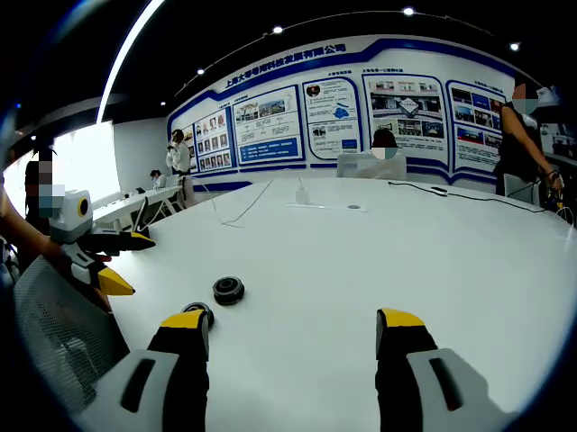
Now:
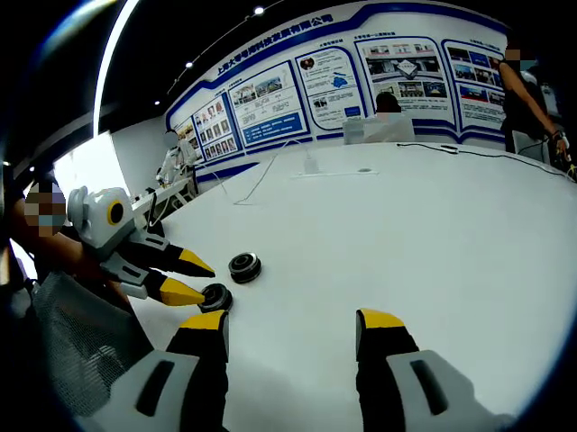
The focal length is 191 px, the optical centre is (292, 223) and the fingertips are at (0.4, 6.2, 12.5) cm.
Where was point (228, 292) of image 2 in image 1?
[211, 312]
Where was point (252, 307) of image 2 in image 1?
[235, 330]
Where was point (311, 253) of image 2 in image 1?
[295, 284]
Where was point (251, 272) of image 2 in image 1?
[235, 296]
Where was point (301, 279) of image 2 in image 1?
[283, 308]
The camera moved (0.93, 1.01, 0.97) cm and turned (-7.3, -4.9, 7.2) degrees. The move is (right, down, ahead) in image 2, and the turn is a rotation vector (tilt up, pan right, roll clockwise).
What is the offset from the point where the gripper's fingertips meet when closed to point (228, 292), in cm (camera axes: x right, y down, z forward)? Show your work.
In image 1: (211, 312)
Lens distortion: too large to triangulate
Depth ≈ 20.0 cm
Right of the camera ≈ -7.3 cm
Down from the camera ≈ 7.9 cm
From the fingertips = (right, down, depth) - fingertips = (-7.3, 7.9, 20.0) - (0.4, 6.2, 12.5) = (-7.7, 1.7, 7.5) cm
Between the fingers? no
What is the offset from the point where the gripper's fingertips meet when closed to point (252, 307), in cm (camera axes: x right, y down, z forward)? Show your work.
In image 1: (235, 330)
Lens distortion: too large to triangulate
Depth ≈ 19.2 cm
Right of the camera ≈ -4.3 cm
Down from the camera ≈ 9.2 cm
From the fingertips = (right, down, depth) - fingertips = (-4.3, 9.2, 19.2) - (0.4, 6.2, 12.5) = (-4.7, 3.0, 6.7) cm
Between the fingers? no
